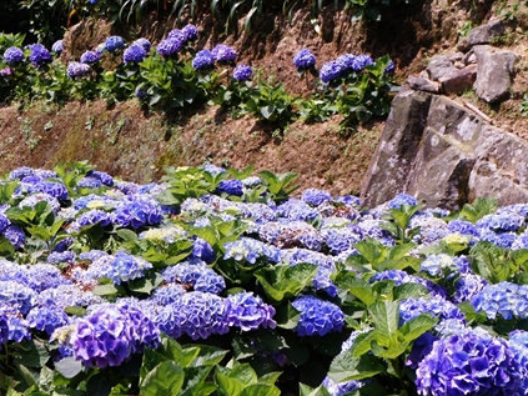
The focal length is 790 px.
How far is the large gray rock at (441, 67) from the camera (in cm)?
533.2
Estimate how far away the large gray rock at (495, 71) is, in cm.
498.4
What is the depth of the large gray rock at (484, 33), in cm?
532.8
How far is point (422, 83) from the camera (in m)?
5.258
